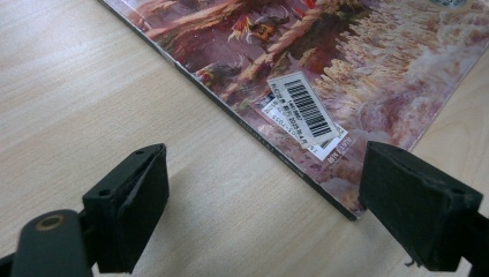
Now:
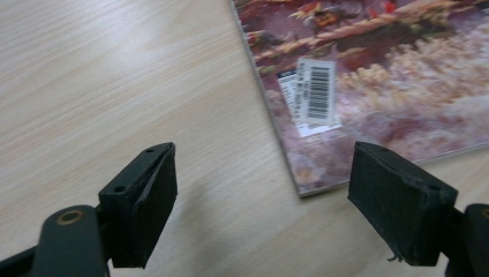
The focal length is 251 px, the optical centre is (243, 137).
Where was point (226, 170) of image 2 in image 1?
hidden
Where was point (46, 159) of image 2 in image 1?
out of view
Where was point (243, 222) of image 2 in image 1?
hidden
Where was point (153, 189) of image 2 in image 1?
on the gripper
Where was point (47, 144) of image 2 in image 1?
out of view
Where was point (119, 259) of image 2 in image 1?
on the gripper
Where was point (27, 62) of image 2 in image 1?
out of view
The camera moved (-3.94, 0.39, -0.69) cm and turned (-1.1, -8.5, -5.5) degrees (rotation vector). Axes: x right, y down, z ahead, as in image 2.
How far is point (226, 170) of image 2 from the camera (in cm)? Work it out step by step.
Same point in image 1: hidden, so can't triangulate
Depth by eye: about 12.0 cm
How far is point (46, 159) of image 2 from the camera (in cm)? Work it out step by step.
Same point in image 1: out of view, so can't triangulate
Depth by eye: about 12.7 cm
